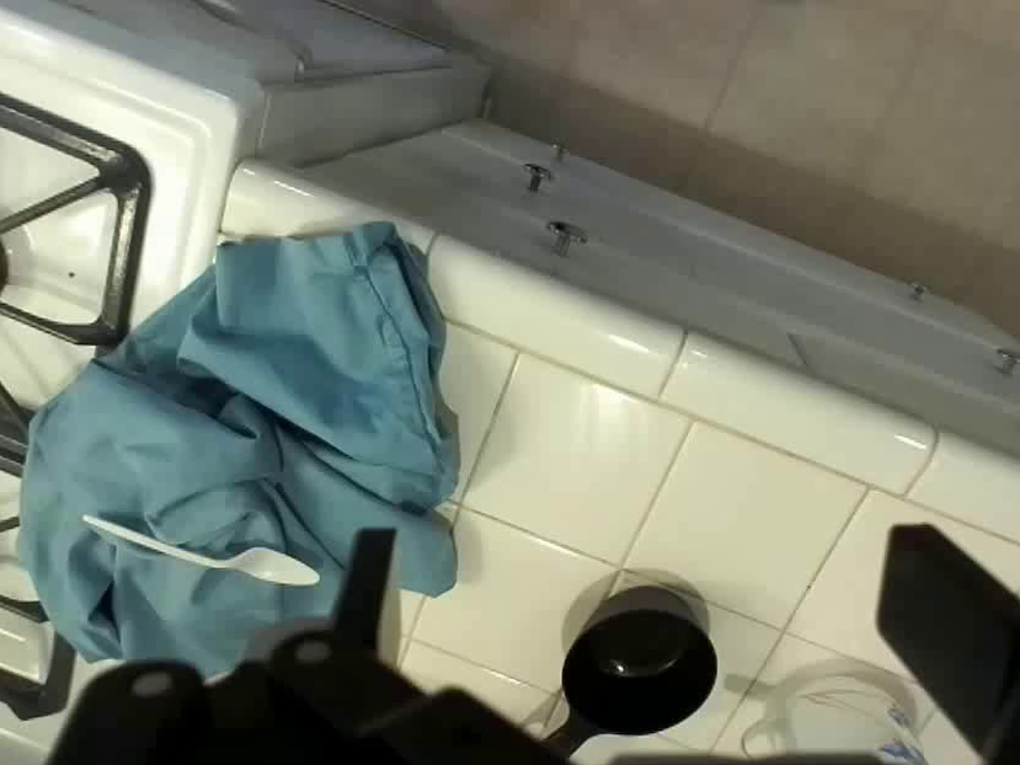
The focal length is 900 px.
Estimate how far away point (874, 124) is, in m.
1.414
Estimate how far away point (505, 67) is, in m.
1.468
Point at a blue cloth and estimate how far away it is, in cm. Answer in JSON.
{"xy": [300, 369], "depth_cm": 53.4}
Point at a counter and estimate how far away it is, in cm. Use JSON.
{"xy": [582, 456], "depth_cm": 57.3}
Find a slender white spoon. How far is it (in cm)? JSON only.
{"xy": [263, 565], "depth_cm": 55.2}
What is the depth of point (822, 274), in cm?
107.6
